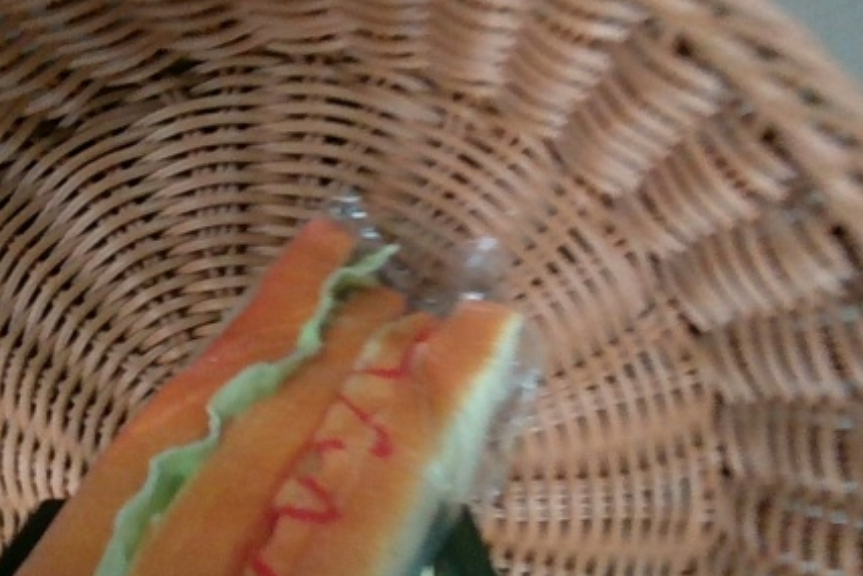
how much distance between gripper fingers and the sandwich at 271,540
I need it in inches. 2 inches.
